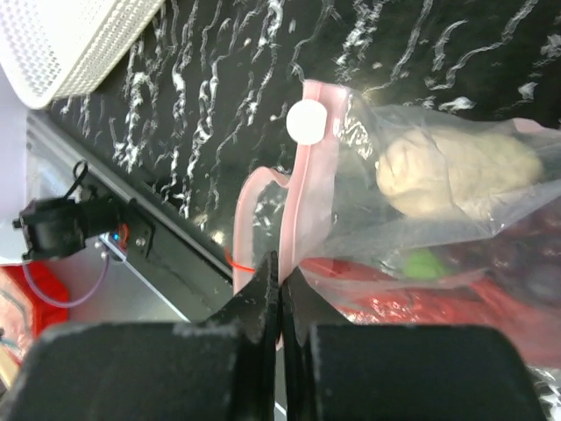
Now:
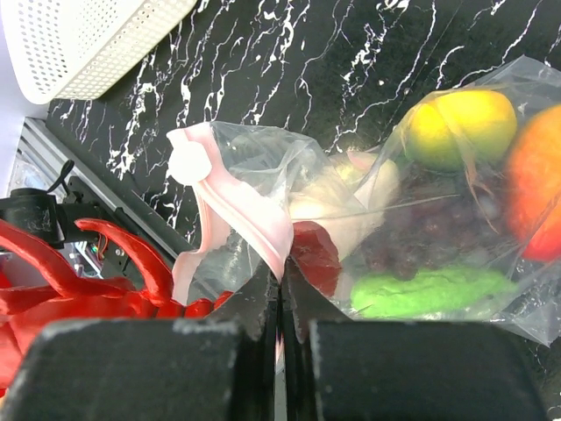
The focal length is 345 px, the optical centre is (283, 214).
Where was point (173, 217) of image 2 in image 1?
[184, 207]
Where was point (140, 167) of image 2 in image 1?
[146, 159]
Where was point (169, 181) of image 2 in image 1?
[177, 172]
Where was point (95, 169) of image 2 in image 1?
[103, 162]
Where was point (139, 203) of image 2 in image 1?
[151, 194]
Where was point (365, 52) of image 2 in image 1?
[357, 32]
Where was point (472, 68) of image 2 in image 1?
[474, 46]
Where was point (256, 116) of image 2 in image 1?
[252, 104]
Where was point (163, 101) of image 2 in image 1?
[158, 91]
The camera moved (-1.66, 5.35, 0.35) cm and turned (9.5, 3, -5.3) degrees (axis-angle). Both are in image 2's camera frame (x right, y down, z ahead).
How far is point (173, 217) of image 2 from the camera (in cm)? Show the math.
Match in image 1: (184, 207)
Lens distortion: small
With the camera's turn undone = (184, 207) rotated by (-9.5, -3, 5.3) degrees = (162, 255)
Disparity in y = 255 − 217 = 38 px
Pixels from centre = 255 − 214 = 41 px
Depth = (focal length × move down − pixels from centre × move ahead) / disparity = (345 × 5.35 − 41 × 0.35) / 38 = (1845.75 − 14.35) / 38 = 1831.4 / 38 = 48.2 cm
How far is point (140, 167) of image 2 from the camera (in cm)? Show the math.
Match in image 1: (146, 159)
Lens distortion: small
With the camera's turn undone = (146, 159) rotated by (-9.5, -3, 5.3) degrees = (130, 203)
Disparity in y = 203 − 167 = 36 px
Pixels from centre = 203 − 214 = -11 px
Depth = (focal length × move down − pixels from centre × move ahead) / disparity = (345 × 5.35 − (-11) × 0.35) / 36 = (1845.75 − (-3.85)) / 36 = 1849.6 / 36 = 51.4 cm
